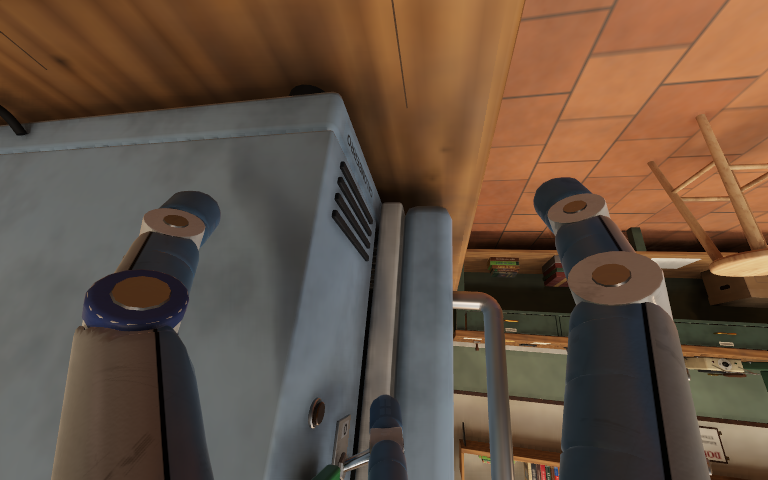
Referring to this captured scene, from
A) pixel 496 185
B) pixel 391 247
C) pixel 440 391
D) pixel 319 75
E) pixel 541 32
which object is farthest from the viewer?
pixel 496 185

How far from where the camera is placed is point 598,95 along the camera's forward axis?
113.3cm

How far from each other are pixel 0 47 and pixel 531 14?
1.16 meters

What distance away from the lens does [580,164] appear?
1518 millimetres

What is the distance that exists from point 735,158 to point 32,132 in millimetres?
2316

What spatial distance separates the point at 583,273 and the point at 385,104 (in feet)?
0.56

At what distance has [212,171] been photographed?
0.17 metres

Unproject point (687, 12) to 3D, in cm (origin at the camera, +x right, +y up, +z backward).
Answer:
(90.8, 68.0, -85.4)

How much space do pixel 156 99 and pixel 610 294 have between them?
0.29m

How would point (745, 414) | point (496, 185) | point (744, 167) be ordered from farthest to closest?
point (745, 414), point (496, 185), point (744, 167)

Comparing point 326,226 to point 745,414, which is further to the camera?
point 745,414

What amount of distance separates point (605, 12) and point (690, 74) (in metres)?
0.46

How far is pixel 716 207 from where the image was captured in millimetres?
1785

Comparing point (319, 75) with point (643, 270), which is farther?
point (319, 75)

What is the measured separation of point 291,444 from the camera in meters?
0.12

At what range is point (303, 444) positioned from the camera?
12.9cm

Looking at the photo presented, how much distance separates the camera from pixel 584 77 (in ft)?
3.50

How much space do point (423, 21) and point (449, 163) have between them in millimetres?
120

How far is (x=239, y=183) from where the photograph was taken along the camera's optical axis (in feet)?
0.52

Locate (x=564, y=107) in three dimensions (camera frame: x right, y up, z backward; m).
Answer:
(0.757, 0.556, -1.197)

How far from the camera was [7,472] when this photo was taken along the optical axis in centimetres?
12.0

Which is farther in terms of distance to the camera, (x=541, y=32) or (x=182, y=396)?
(x=541, y=32)

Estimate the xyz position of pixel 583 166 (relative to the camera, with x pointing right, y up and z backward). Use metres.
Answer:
(1.070, 0.394, -1.531)
